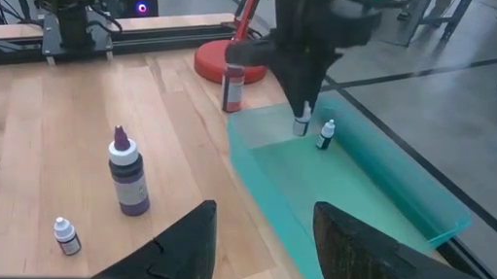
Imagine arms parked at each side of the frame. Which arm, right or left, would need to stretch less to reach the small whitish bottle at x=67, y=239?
Left
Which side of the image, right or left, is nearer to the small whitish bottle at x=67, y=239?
Left
